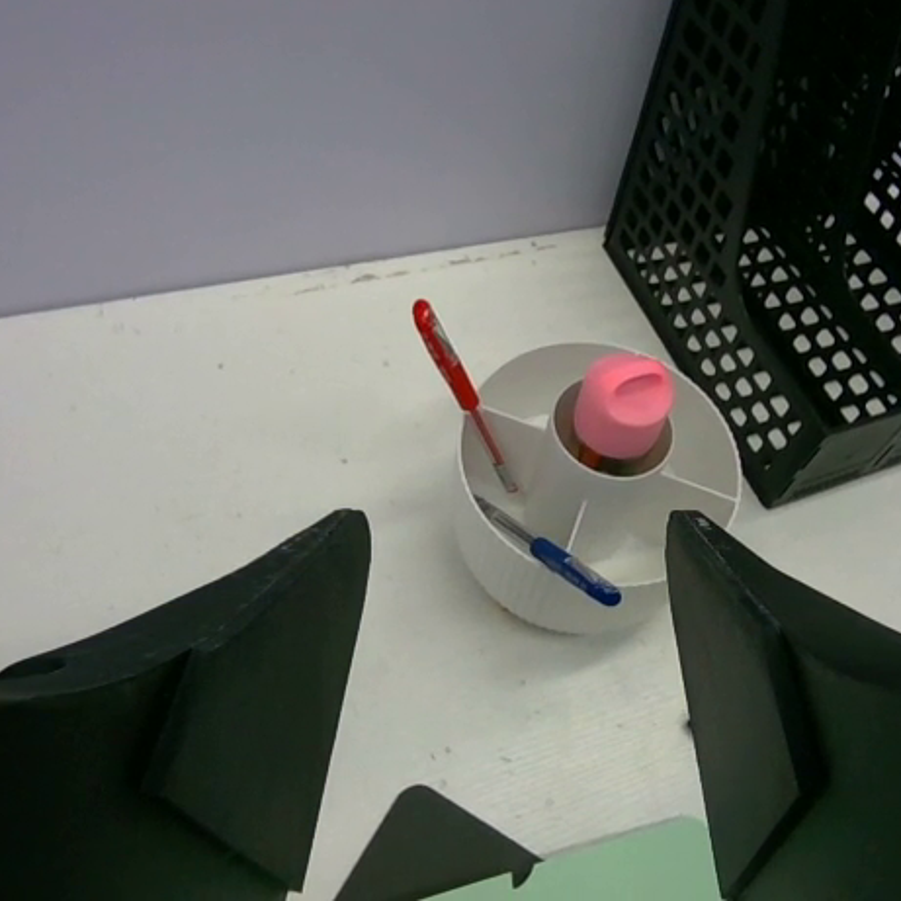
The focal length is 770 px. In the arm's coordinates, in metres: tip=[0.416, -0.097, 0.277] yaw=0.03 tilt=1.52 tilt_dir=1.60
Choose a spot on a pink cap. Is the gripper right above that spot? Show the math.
Pink cap: at (624, 403)
Spot straight below the gripper: (446, 812)
Gap right in the picture ~ 0.059 m
Gap up in the picture ~ 0.137 m
Picture right, in the arm's axes = (cos(yaw), sin(yaw)) = (cos(0.03), sin(0.03)) = (1.000, 0.030)
Picture up, in the arm's axes = (-sin(yaw), cos(yaw)) = (-0.030, 1.000)
Move = gap right * picture right + gap up * picture up = 0.059 * (1.000, 0.030) + 0.137 * (-0.030, 1.000) = (0.055, 0.139) m
Goal = tip + move = (0.416, -0.097) + (0.055, 0.139) = (0.471, 0.042) m
Length of the move = sqrt(0.055**2 + 0.139**2) = 0.149 m
Lined up (within 0.02 m)? 0.149 >= 0.02, so no
